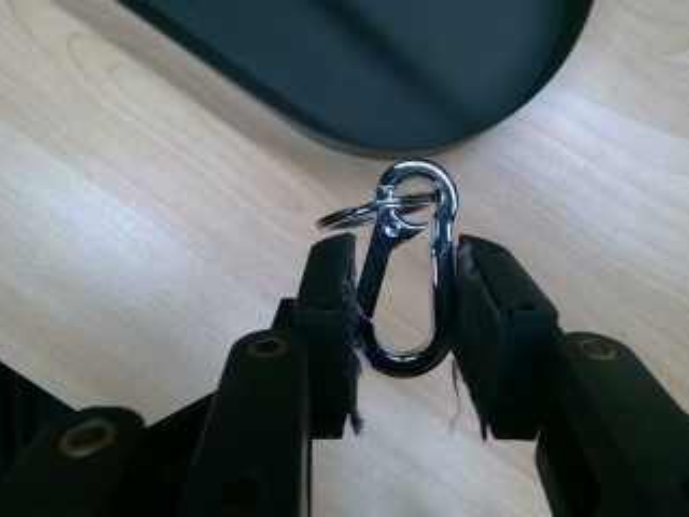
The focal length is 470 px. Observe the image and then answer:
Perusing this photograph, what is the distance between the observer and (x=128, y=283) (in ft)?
0.705

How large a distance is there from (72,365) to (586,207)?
0.799ft

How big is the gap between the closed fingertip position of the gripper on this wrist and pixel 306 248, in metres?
0.104

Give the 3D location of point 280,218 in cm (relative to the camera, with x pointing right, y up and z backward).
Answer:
(-2.8, 1.8, -21.0)

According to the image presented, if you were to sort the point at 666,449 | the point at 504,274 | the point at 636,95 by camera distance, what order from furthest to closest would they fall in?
1. the point at 636,95
2. the point at 504,274
3. the point at 666,449

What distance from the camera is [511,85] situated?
200mm

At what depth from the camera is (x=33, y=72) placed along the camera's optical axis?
0.211 metres

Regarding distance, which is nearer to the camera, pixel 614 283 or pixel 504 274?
pixel 504 274

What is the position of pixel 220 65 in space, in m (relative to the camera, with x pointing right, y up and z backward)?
(-0.053, 0.084, -0.205)

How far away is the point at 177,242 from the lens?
213 mm

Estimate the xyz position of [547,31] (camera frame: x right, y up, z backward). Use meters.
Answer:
(0.088, 0.099, -0.198)

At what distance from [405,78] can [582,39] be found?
8.0 centimetres

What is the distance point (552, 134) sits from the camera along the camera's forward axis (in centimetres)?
20.3

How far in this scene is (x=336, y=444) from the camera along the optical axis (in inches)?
8.49

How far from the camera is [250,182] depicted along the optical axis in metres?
0.210

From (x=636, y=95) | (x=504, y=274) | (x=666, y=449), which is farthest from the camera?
(x=636, y=95)

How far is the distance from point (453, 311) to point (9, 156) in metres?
0.214

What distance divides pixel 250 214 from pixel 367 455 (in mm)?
122

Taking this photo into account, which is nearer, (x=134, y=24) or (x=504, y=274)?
(x=504, y=274)

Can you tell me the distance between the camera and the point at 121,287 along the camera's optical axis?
0.705 feet

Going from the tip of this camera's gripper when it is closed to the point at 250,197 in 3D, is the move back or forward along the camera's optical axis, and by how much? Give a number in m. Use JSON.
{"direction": "forward", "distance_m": 0.099}

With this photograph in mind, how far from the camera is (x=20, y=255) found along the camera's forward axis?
0.216 meters

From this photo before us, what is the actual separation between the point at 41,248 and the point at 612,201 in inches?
10.12

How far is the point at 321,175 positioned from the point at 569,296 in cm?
12.4

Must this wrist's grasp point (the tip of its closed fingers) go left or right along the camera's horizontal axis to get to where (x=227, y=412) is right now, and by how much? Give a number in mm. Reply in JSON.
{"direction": "left", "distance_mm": 29}

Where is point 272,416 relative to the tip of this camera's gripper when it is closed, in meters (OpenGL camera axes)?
(-0.023, -0.013, 0.053)
